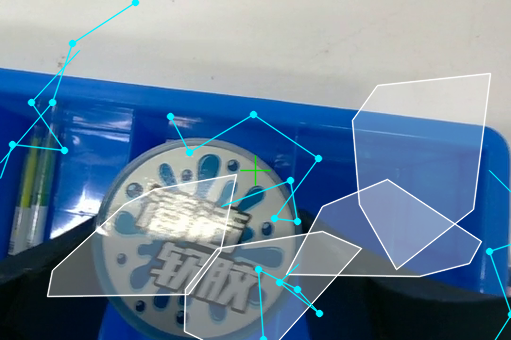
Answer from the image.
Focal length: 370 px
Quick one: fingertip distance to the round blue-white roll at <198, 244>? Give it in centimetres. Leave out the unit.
4.0
